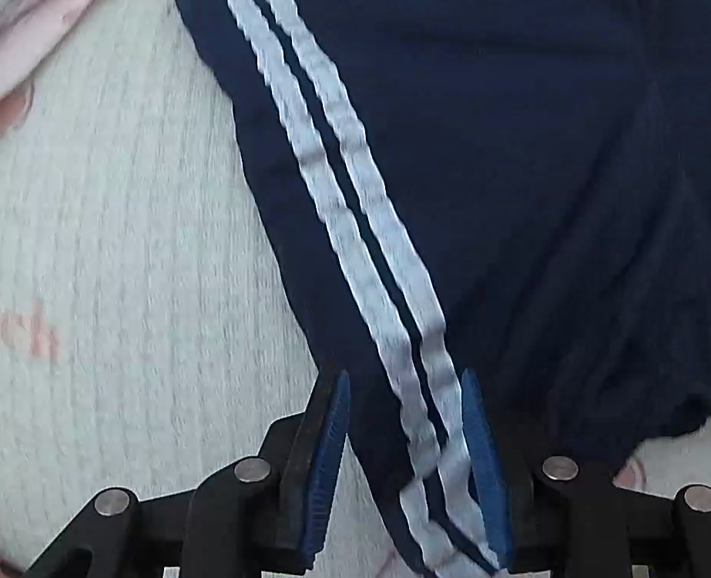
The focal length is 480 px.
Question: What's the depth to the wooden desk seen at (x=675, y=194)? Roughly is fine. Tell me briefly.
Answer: I can't tell, because I don't see any wooden desk.

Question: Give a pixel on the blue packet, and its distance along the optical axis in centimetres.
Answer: This image doesn't seem to have a blue packet in it.

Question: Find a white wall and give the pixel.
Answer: I can't see the white wall here.

